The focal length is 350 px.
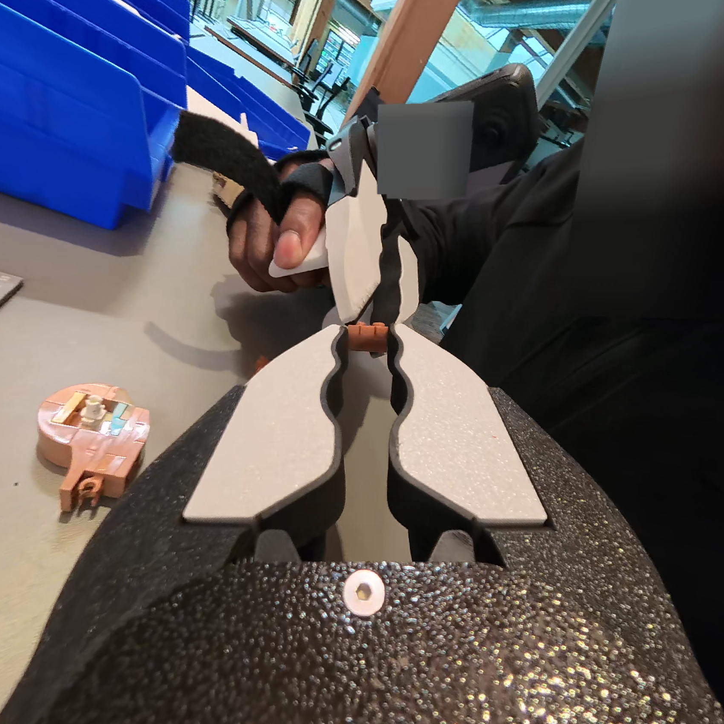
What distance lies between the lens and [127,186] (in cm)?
22.6

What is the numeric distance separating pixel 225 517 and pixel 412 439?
0.134ft

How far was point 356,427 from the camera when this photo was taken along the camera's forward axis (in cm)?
23.8

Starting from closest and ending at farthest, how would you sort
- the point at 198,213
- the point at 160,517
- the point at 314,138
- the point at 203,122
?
1. the point at 160,517
2. the point at 203,122
3. the point at 198,213
4. the point at 314,138

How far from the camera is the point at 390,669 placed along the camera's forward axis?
0.140ft

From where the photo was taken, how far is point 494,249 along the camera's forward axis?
0.346 meters

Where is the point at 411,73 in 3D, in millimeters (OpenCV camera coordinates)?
(207, -1189, 1405)

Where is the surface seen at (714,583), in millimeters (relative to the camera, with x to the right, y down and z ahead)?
(187, 117, 181)

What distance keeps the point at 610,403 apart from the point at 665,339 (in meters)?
0.052

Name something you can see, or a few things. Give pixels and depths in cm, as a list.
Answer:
- small brown brick (365, 339): 13.5 cm
- grey table (113, 303): 20.7 cm

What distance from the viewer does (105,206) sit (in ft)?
0.767

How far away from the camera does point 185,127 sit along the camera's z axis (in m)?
0.152

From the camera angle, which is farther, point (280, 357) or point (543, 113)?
point (543, 113)

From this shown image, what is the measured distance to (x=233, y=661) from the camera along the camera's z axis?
0.043 metres

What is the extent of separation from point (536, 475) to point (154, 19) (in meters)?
0.834

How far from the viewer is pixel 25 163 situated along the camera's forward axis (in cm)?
20.8

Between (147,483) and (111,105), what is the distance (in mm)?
227

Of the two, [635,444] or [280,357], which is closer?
[280,357]
